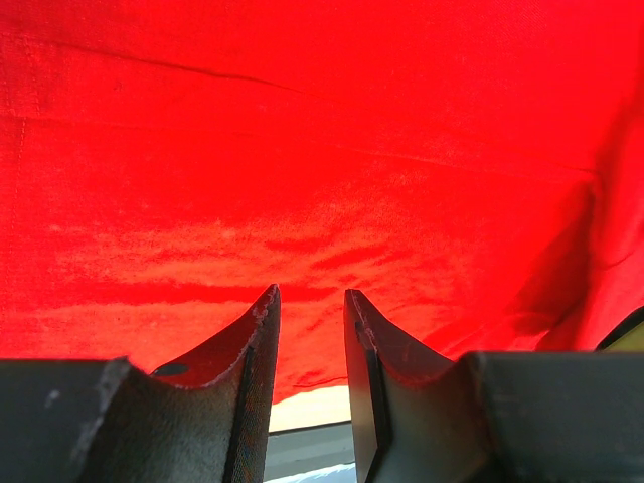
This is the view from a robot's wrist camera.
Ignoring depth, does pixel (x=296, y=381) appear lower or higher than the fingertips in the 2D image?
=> Lower
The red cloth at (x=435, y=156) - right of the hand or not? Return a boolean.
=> True
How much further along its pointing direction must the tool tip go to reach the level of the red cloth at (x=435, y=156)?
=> 2.7in
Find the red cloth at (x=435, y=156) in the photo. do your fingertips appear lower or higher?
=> Lower
